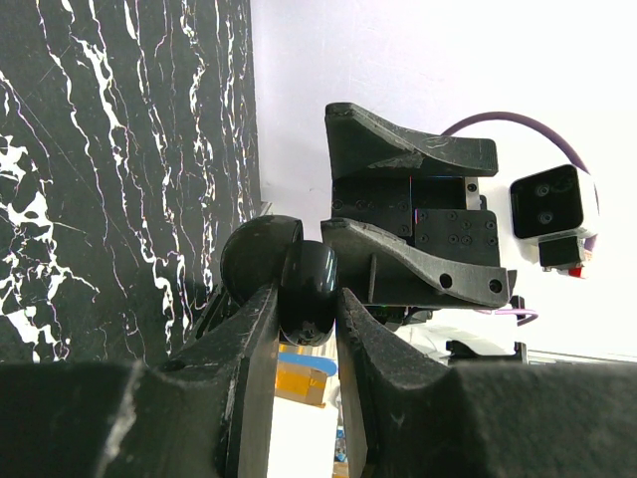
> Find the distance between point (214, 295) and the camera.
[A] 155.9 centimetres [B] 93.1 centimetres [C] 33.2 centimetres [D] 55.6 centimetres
[D] 55.6 centimetres
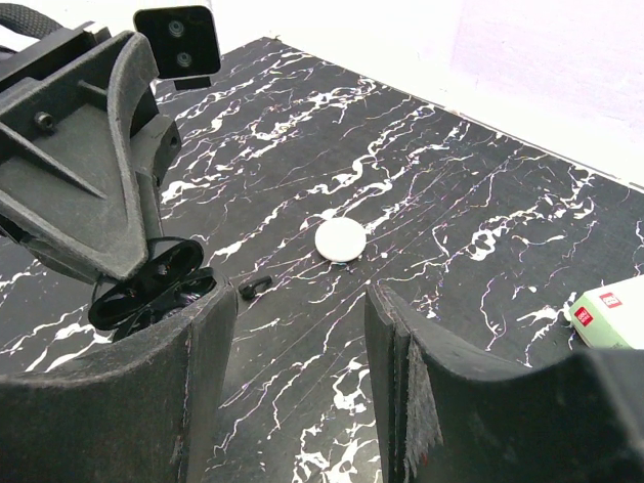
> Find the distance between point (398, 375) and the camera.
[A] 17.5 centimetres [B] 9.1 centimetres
[B] 9.1 centimetres
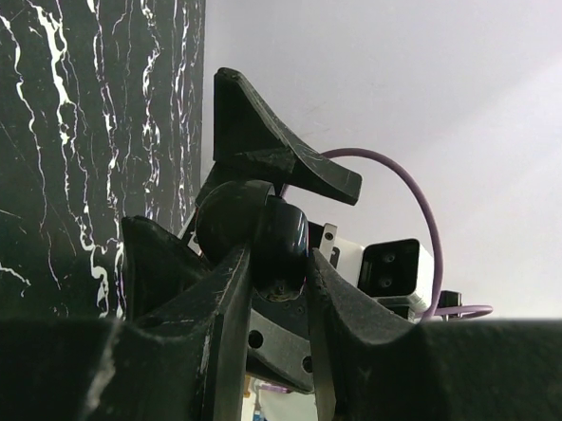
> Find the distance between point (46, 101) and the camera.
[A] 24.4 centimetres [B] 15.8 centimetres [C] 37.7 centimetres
[A] 24.4 centimetres
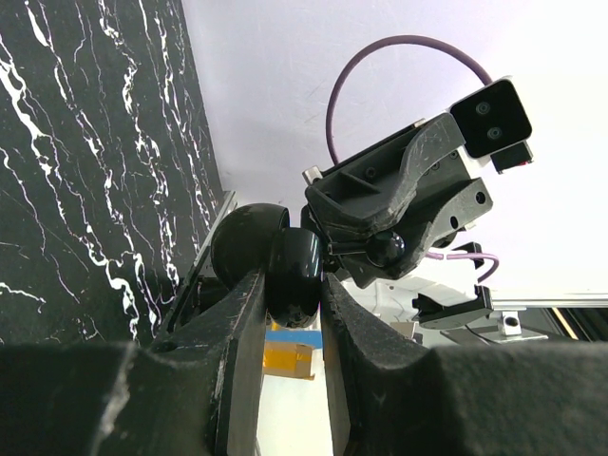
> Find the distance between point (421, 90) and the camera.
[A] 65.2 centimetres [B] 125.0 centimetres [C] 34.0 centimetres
[A] 65.2 centimetres
